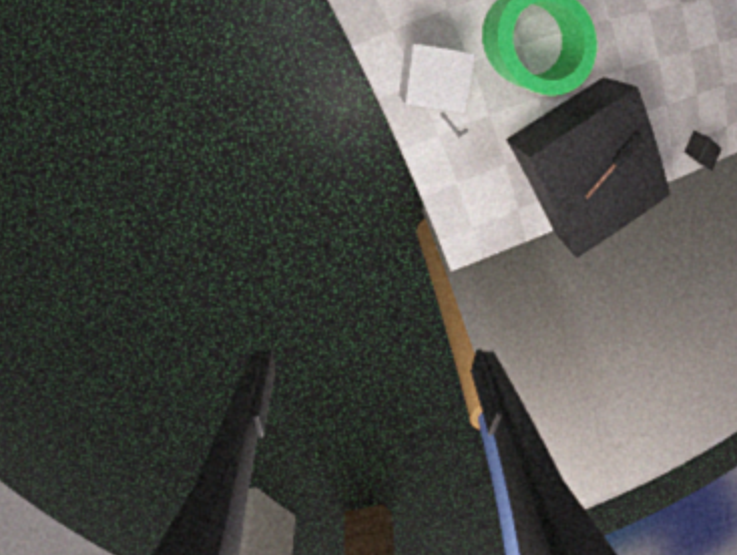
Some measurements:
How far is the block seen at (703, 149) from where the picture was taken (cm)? Approximately 37.1 cm.
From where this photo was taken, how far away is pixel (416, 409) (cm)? Approximately 162.7 cm.
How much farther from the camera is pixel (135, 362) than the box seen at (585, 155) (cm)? Approximately 109.2 cm.
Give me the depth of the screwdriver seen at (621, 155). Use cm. Approximately 33.7 cm.
